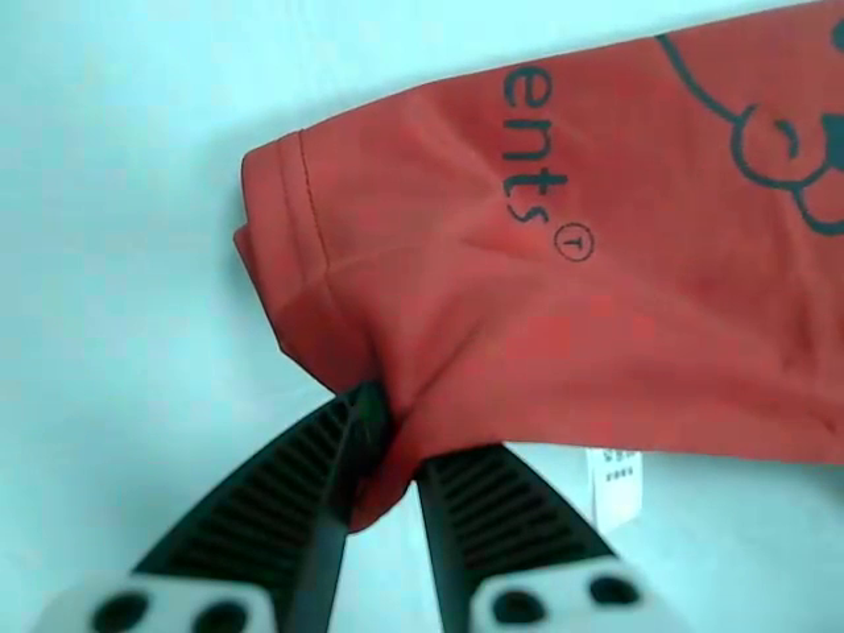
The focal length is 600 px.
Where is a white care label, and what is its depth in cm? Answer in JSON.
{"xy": [613, 479], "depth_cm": 20.8}
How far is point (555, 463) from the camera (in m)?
0.206
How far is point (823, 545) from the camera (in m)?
0.212
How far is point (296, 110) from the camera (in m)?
0.169
